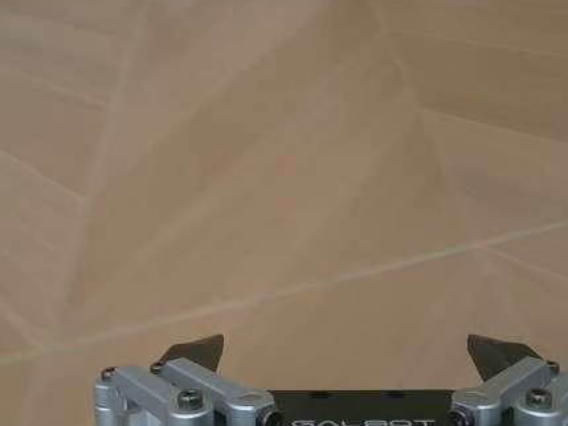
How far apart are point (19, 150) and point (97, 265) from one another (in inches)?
12.32

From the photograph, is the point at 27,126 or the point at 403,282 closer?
the point at 403,282

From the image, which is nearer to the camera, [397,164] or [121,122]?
[397,164]

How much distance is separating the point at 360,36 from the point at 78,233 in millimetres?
445

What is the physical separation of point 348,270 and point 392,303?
5.4 cm

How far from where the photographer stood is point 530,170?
0.467 metres

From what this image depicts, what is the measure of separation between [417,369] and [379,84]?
375 millimetres

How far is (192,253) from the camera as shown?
52.6 centimetres

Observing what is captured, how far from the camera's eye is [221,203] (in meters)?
0.566

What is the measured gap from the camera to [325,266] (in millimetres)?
462

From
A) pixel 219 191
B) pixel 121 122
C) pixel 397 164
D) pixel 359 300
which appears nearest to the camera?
pixel 359 300

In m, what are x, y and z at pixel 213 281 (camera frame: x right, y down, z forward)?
(-0.065, 0.064, 0.492)

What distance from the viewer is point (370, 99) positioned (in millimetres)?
615

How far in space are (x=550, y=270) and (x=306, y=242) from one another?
0.690ft

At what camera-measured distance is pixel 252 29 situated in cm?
82.5

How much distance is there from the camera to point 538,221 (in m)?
0.425

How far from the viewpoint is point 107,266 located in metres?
0.547

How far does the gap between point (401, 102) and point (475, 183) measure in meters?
0.162

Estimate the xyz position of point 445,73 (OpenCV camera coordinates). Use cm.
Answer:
(19.1, -16.5, 61.2)

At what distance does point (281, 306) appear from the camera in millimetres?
448

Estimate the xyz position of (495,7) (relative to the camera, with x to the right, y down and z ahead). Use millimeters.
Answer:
(286, -278, 692)

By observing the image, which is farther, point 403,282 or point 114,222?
point 114,222

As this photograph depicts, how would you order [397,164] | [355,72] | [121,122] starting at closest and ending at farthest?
[397,164]
[355,72]
[121,122]
